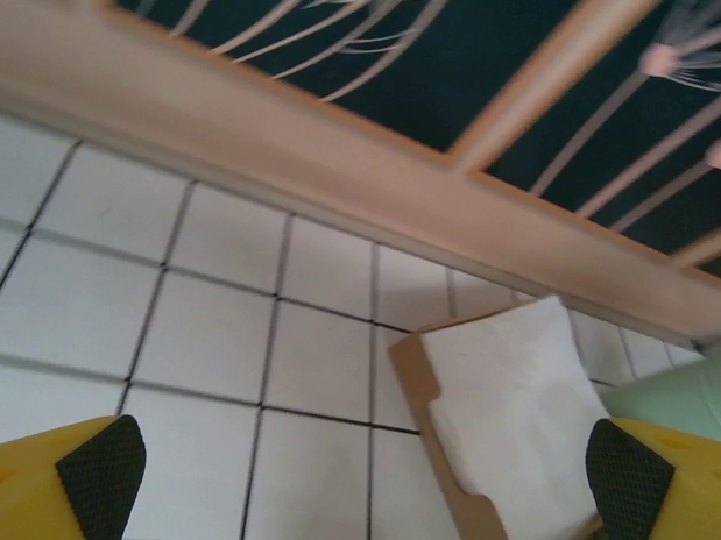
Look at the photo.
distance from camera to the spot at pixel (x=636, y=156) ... 45 cm.
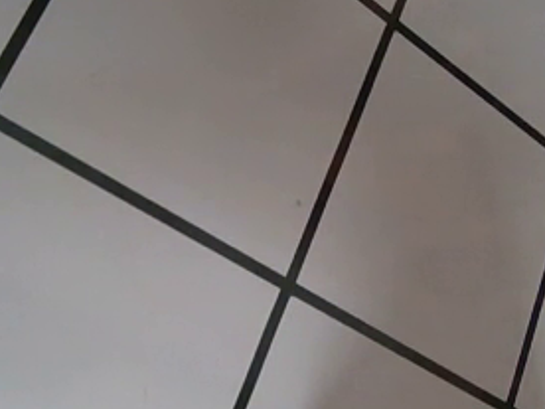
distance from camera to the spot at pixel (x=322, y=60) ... 25 cm.
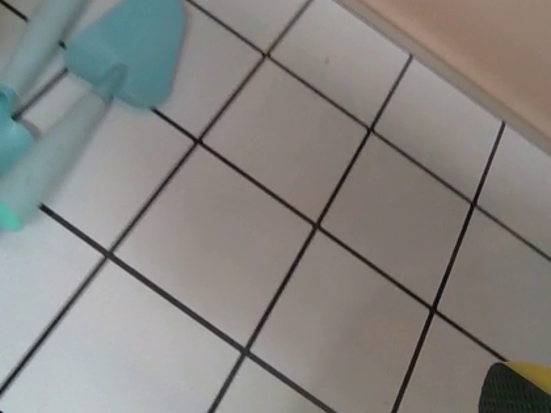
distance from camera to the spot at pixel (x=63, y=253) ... 29 cm.
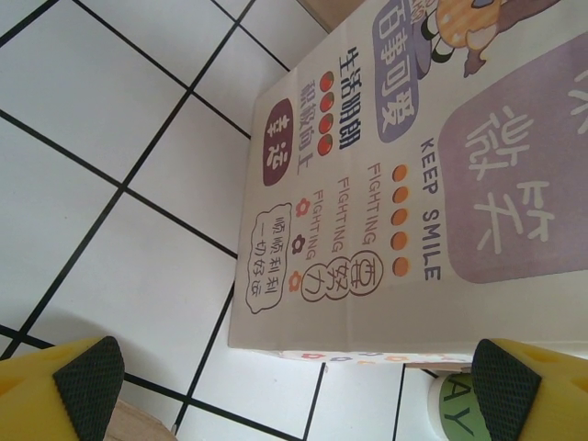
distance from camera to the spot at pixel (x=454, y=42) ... 16 cm.
